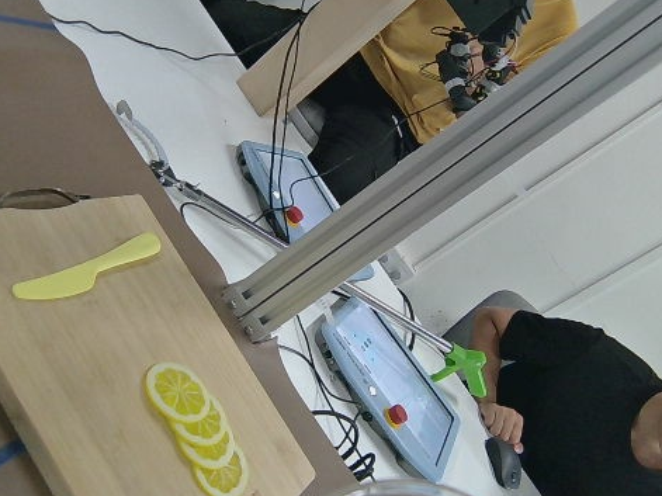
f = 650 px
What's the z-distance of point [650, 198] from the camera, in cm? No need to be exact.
229
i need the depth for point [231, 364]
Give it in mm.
619
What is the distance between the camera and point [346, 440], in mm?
844
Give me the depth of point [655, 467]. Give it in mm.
1299
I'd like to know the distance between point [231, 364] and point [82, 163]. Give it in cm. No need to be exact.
25
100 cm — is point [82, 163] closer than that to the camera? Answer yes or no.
Yes.
